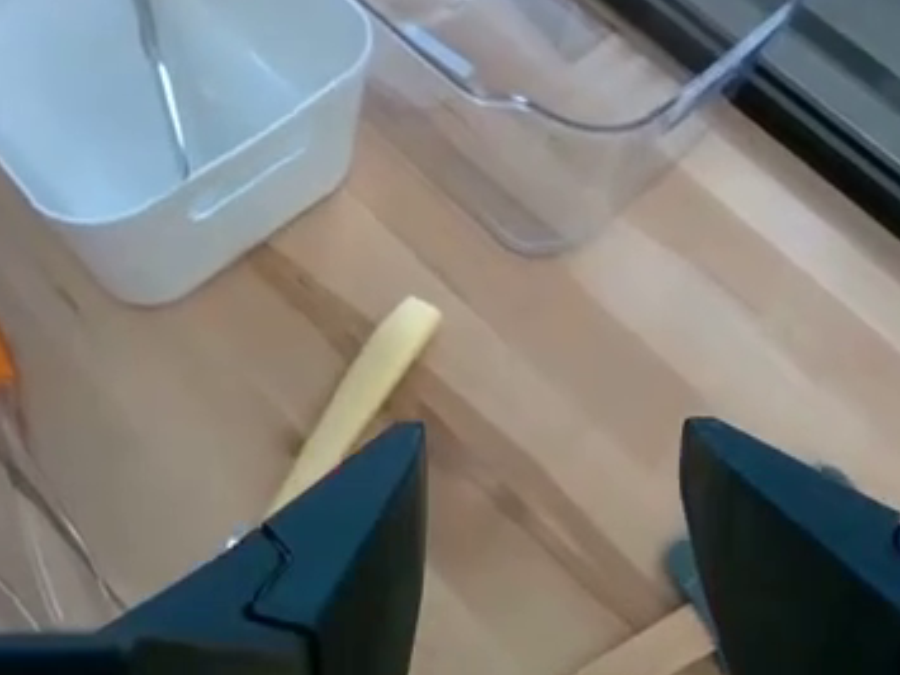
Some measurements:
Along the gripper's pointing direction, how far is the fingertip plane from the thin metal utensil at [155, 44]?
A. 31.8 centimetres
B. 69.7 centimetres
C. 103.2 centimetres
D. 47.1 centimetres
A. 31.8 centimetres
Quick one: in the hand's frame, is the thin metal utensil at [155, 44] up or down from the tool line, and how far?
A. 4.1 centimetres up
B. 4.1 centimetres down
A. 4.1 centimetres up
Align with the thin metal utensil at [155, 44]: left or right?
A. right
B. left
B. left
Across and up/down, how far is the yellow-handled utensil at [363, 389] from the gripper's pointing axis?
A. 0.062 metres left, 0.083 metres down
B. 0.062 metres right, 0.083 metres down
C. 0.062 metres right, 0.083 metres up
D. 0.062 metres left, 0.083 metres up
A. 0.062 metres left, 0.083 metres down
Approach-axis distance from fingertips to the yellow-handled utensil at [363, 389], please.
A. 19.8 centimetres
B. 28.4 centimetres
A. 19.8 centimetres
